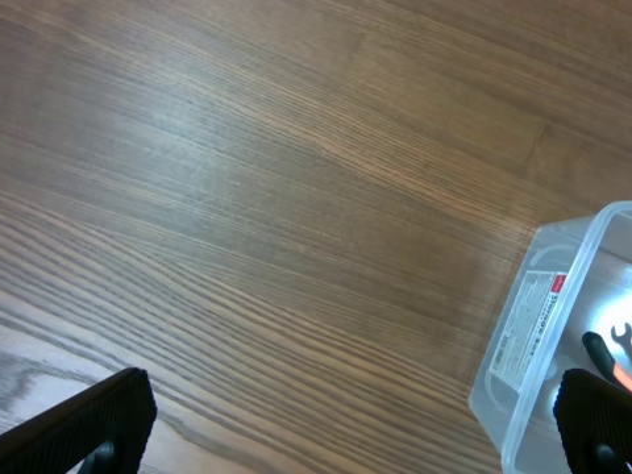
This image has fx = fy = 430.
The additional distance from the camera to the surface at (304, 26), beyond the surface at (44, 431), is 26.6 centimeters.
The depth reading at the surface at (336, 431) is 33.1 centimeters.
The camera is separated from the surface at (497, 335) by 31.7 centimeters.
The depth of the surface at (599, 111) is 33.0 centimeters.
